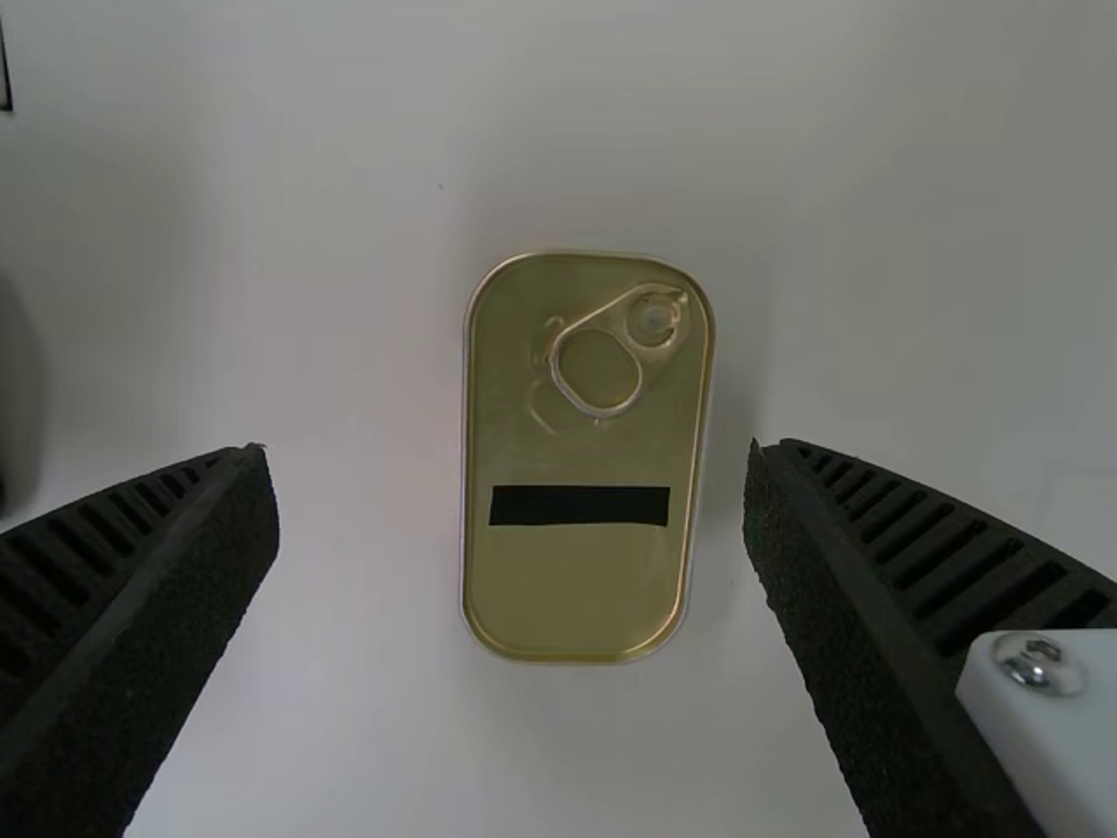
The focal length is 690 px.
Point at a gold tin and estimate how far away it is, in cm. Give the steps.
Pixel: (587, 344)
Opposite edges: (582, 660), (591, 253)
Span in the image = √((591 − 582)² + (660 − 253)²) = 407 px
Real span ≈ 9.8 cm
Distance = focal length × real span ÷ span in the image = 690 × 9.8 ÷ 407 = 16.6 cm
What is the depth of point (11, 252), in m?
0.18
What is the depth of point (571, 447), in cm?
15.9
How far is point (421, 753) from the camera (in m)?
0.24
